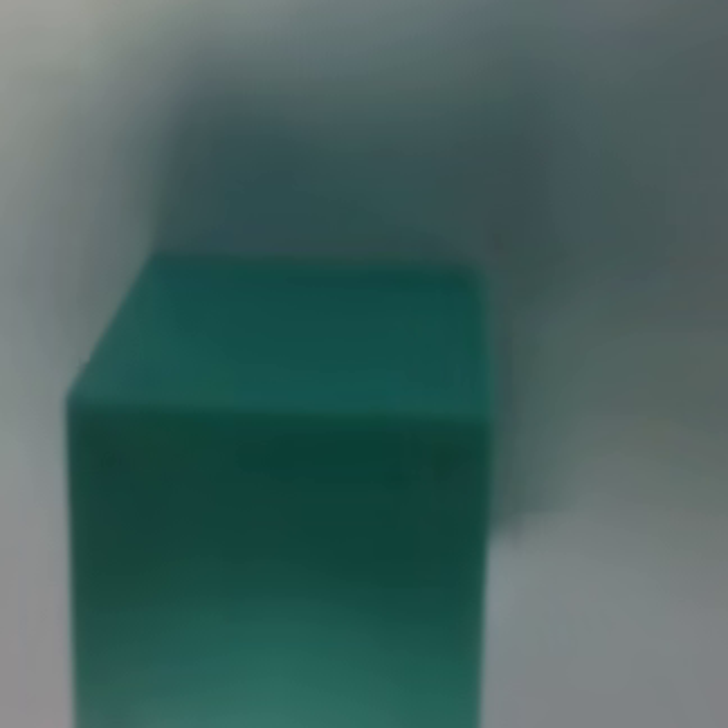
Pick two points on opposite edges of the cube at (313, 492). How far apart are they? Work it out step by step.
Actual size ~ 4.0 cm
Opposite edges: (70, 492), (488, 492)
Apparent size = 488 - 70 = 418 px
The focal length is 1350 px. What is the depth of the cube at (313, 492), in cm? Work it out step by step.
Depth = focal length * actual size / apparent size = 1350 * 4.0 / 418 = 12.9 cm
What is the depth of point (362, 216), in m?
0.163
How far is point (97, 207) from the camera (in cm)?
16.5
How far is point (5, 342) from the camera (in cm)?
17.0
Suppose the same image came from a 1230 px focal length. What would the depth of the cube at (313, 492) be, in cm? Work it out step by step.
Depth = focal length * actual size / apparent size = 1230 * 4.0 / 418 = 11.8 cm
